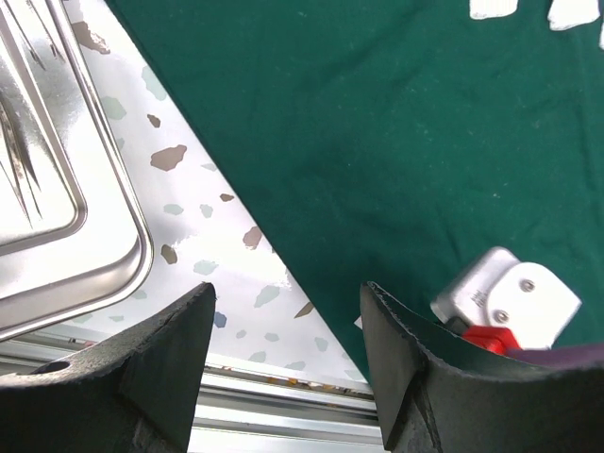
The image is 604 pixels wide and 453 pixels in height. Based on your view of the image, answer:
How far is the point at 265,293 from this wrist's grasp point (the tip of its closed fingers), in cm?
12.1

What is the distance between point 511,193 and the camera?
328 mm

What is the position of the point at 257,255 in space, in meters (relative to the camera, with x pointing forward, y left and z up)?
(0.256, 0.035, -0.018)

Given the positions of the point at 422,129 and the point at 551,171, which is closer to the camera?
the point at 422,129

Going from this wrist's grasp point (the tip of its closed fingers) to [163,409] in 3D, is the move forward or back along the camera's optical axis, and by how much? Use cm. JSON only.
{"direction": "back", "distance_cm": 5.5}

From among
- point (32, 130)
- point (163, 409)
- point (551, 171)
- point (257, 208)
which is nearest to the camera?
point (163, 409)

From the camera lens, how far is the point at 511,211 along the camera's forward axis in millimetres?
333

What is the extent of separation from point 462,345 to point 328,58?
0.209 metres

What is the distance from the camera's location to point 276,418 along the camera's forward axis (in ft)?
0.961

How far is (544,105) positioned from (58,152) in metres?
0.367

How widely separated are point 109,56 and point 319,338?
234 millimetres

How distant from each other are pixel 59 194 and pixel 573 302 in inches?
10.32

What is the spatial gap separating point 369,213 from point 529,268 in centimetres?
13.2

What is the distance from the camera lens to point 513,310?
0.510 feet

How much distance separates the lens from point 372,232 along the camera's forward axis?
0.928 feet

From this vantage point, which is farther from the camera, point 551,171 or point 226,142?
point 551,171

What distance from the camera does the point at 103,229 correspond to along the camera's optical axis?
0.215m

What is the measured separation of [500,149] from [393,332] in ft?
0.891

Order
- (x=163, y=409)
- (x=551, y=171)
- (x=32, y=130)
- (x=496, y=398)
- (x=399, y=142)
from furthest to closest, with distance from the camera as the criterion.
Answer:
(x=551, y=171)
(x=399, y=142)
(x=32, y=130)
(x=163, y=409)
(x=496, y=398)

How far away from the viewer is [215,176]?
0.233m

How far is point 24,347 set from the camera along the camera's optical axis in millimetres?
215

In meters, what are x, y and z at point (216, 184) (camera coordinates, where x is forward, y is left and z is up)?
(0.234, 0.058, 0.029)

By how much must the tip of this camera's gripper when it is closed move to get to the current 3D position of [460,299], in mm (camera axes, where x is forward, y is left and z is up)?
(8, -73, -5)

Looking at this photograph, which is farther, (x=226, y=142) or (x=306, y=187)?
(x=306, y=187)

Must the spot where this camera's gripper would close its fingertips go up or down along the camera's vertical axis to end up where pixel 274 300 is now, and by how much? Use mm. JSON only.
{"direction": "down", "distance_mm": 27}

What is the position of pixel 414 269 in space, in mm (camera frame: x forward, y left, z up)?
(306, -89, -33)

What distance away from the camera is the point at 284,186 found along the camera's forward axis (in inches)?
9.80
